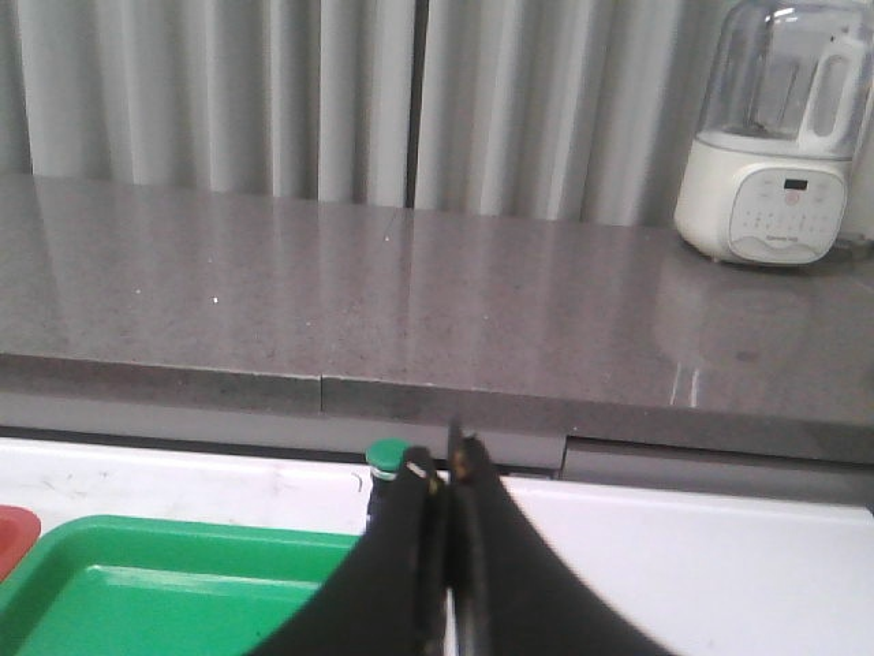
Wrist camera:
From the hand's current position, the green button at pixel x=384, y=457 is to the left.
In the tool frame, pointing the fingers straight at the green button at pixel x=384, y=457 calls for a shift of 4.4 centimeters left and 22.0 centimeters down.
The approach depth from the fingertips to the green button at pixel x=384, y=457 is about 35.5 centimeters.
